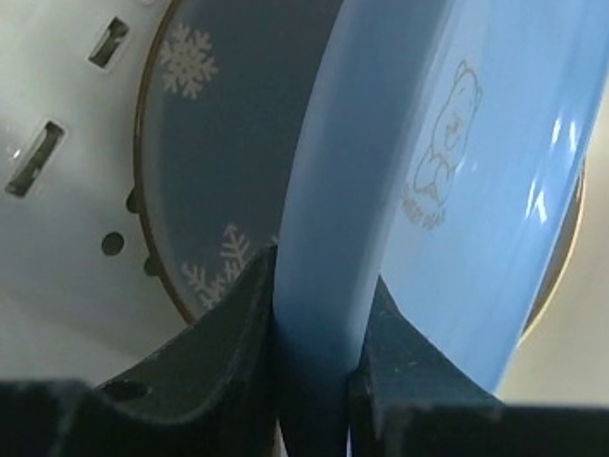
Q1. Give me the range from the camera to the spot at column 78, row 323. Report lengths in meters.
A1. 0.271 m

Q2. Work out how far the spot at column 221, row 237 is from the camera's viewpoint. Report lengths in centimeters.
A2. 25.4 cm

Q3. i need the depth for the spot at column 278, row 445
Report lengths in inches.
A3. 4.5 in

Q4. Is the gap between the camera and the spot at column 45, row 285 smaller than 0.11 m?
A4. no

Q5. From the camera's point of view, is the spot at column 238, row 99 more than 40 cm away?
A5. no

